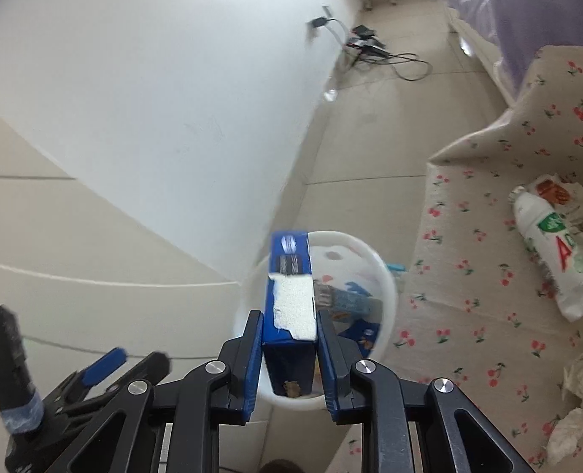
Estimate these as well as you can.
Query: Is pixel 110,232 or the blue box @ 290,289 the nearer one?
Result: blue box @ 290,289
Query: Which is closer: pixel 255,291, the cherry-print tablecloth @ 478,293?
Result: cherry-print tablecloth @ 478,293
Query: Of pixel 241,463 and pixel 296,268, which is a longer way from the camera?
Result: pixel 241,463
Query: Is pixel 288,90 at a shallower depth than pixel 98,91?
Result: No.
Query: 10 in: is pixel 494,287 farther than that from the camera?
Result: No.
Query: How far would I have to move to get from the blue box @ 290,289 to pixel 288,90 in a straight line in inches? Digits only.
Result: 32.4
